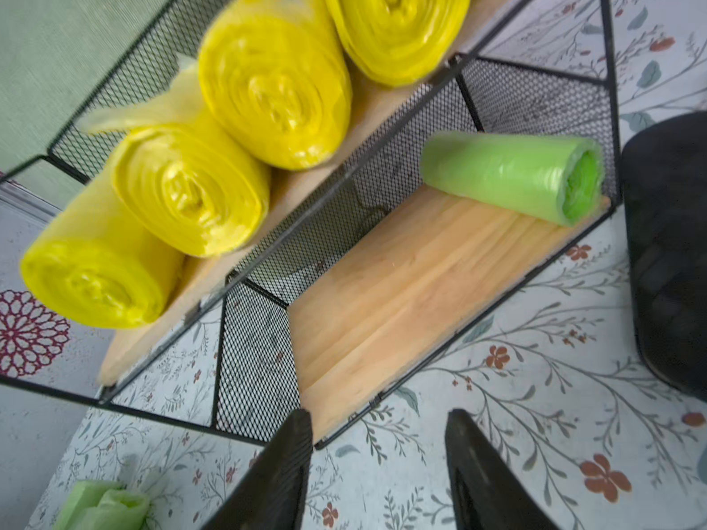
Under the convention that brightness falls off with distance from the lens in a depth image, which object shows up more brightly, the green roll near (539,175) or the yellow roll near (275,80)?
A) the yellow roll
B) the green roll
A) the yellow roll
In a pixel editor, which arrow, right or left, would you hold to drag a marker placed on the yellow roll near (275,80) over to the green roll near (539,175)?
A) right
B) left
A) right
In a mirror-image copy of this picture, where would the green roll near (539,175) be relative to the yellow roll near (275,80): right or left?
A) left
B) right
A) left
